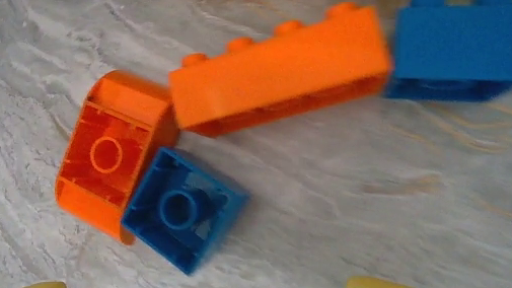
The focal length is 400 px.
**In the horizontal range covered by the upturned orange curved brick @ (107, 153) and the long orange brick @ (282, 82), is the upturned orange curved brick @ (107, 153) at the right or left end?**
Left.

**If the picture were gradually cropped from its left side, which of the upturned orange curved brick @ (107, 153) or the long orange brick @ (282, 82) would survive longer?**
The long orange brick.

